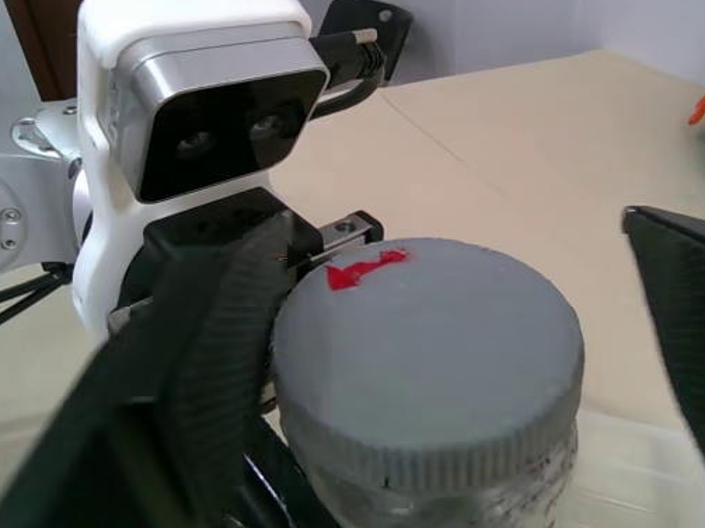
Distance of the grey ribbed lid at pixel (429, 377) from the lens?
8.0 cm
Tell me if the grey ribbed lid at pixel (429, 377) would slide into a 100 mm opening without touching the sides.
yes
